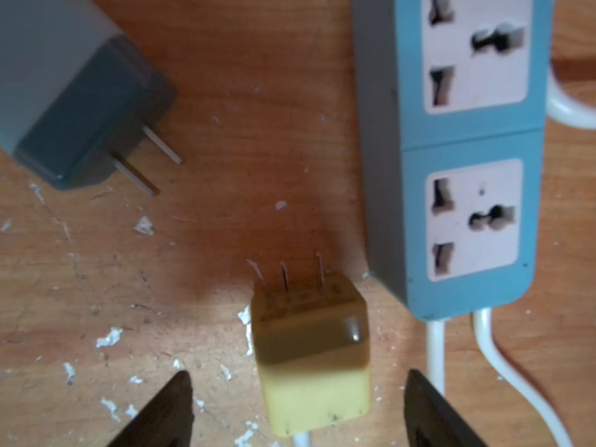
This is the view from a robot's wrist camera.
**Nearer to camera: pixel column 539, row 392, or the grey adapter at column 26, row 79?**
The grey adapter at column 26, row 79

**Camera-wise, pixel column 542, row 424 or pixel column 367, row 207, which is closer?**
Pixel column 367, row 207

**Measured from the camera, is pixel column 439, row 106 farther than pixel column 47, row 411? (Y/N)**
N

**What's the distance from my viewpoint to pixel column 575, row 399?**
About 16.8 cm

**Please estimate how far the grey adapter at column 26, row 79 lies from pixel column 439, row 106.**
About 10.7 cm

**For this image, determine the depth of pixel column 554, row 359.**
About 15.8 cm

